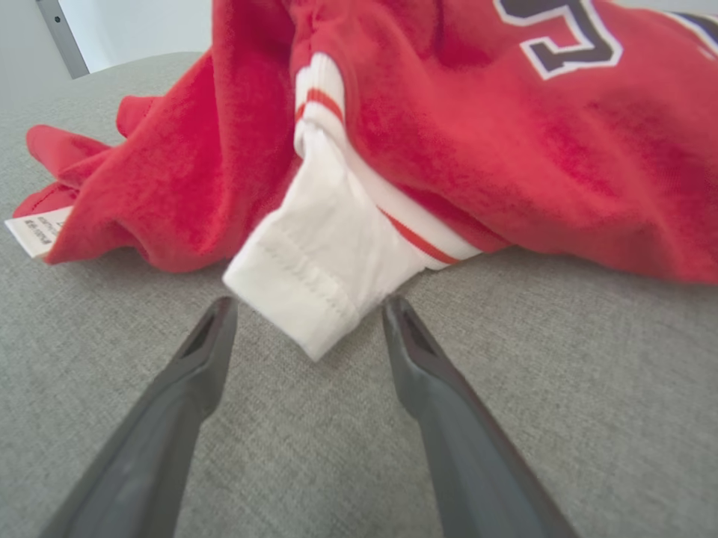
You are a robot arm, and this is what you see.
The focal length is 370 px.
Relative to the camera, the spot at [151, 336] sits at a depth of 12.1 centimeters.
Judging by eye, the spot at [506, 101] is 12.9 centimeters from the camera.
The spot at [573, 340] sits 12.2 centimeters from the camera.
Between the spot at [209, 197] and the spot at [587, 510], the more distant from the lens is the spot at [209, 197].
The distance from the camera to the spot at [407, 416] is 10.3 centimeters.
